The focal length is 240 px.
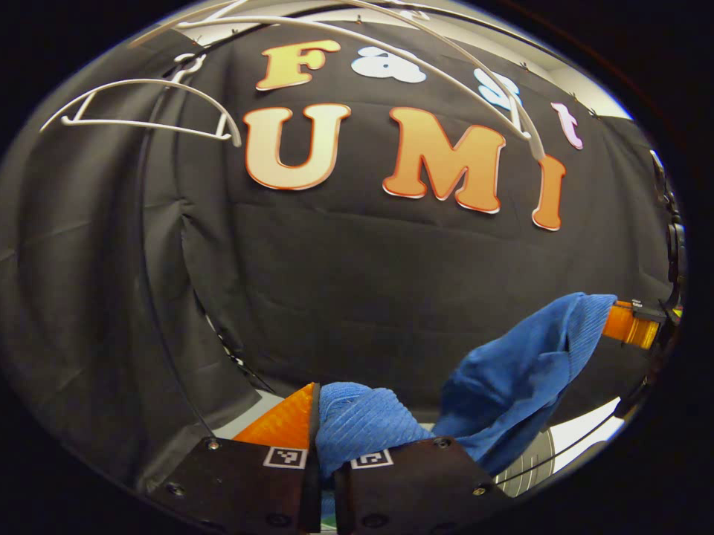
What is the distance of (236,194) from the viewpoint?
0.67 m

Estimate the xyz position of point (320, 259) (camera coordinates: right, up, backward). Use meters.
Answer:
(-0.106, 0.026, -0.682)

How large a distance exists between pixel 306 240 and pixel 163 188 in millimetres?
544

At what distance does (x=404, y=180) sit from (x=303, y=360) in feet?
2.40

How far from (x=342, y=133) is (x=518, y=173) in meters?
0.56

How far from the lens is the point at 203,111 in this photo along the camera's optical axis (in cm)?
53.2

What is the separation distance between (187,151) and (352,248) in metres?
0.70

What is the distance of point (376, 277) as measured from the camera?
0.67 m

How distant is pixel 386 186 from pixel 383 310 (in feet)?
1.32

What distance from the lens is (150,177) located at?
0.49 meters

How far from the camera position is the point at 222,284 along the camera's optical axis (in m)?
0.74

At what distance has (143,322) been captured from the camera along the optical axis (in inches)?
19.62

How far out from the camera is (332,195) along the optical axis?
0.64 meters

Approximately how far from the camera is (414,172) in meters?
0.60

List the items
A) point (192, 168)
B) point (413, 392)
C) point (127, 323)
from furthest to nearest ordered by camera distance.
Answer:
point (413, 392)
point (192, 168)
point (127, 323)

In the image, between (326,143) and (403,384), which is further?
(403,384)

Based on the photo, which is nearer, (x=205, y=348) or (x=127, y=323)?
(x=127, y=323)

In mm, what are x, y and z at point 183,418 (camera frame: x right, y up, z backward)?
(-603, -630, -510)

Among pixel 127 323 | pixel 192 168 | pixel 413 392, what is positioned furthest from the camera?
pixel 413 392

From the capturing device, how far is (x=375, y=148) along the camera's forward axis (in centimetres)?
58.9

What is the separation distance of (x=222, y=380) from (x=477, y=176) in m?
1.13

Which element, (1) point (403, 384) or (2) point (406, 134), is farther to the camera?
(1) point (403, 384)

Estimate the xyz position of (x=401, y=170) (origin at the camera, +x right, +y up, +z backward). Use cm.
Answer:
(12.9, 30.4, -60.3)
